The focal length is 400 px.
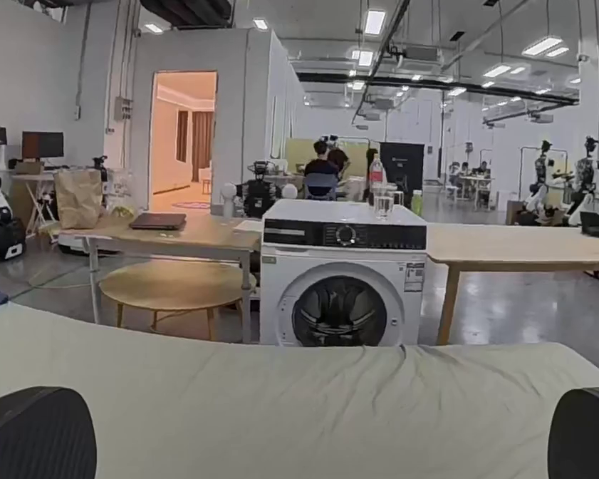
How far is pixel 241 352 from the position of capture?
100.6 cm

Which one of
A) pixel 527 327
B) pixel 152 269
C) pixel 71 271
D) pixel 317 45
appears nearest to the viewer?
pixel 152 269

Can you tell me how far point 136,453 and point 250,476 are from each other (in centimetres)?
19.3

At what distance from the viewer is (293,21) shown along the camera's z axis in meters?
8.10

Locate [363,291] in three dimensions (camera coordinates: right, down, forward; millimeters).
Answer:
(243, 200, 1530)

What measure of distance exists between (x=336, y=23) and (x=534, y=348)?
8.76m

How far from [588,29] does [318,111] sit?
540.8 centimetres

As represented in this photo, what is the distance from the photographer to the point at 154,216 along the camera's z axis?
1.82m

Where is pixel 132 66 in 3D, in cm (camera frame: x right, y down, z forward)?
(-278.0, -276.0, 588.7)

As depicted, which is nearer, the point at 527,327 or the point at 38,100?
the point at 527,327

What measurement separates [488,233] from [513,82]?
23.020ft

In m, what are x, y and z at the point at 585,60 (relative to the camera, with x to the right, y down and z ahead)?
(4.583, -2.763, 4.963)

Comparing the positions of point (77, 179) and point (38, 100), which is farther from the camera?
point (38, 100)

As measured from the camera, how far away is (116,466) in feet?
1.80

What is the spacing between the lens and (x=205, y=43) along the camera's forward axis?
5.85 metres

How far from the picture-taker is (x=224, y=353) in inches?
38.90

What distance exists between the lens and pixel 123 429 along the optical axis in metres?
0.65

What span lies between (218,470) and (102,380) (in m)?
0.37

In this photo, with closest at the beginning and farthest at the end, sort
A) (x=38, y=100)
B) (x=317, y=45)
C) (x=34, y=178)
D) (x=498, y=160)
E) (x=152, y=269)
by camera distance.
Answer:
(x=152, y=269) < (x=34, y=178) < (x=38, y=100) < (x=498, y=160) < (x=317, y=45)

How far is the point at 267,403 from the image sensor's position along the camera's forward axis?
78.1 centimetres

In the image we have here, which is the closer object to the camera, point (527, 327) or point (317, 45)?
point (527, 327)

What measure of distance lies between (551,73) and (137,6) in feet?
26.05

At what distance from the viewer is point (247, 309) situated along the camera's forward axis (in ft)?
5.91
